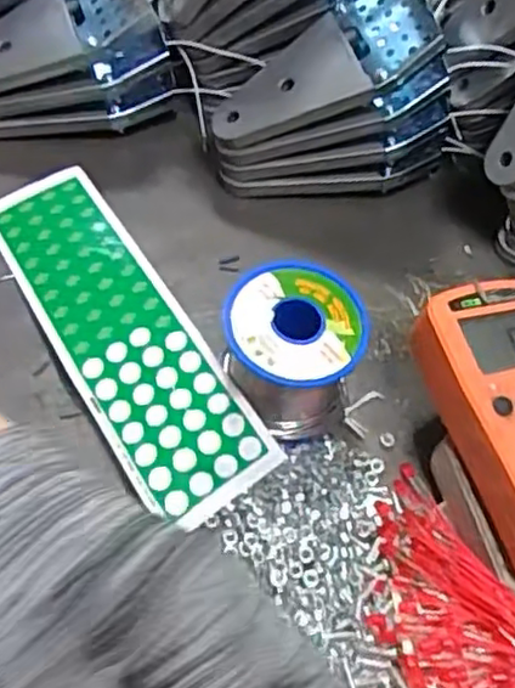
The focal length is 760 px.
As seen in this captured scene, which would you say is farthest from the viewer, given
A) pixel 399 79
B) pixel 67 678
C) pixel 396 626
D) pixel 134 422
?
pixel 399 79

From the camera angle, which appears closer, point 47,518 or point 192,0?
point 47,518

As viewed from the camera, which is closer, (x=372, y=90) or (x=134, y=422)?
(x=134, y=422)

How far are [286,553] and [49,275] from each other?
18.8 cm

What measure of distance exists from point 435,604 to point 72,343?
0.20 metres

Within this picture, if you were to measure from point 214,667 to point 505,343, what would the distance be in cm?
19.7

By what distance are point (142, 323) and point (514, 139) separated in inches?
8.69

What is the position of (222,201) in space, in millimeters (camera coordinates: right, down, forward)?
(-21, -90, 467)

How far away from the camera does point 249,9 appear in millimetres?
430

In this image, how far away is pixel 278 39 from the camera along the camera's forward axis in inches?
17.92

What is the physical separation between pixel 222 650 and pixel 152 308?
0.690ft

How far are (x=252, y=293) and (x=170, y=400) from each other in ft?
0.21

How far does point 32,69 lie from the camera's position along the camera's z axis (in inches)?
17.04

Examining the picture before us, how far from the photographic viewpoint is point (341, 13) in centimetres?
42.9

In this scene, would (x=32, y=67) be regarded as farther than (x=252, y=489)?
Yes

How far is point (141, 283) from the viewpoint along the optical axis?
391mm

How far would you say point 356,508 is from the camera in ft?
1.17

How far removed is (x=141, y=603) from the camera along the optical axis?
20.3cm

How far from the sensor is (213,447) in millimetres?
350

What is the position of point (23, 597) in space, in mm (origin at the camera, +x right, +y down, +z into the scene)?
(-57, 61, 202)

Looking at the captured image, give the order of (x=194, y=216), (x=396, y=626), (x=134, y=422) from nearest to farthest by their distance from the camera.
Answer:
(x=396, y=626), (x=134, y=422), (x=194, y=216)

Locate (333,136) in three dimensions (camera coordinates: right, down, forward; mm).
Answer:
(45, -122, 430)

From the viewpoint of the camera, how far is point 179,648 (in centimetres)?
20.2
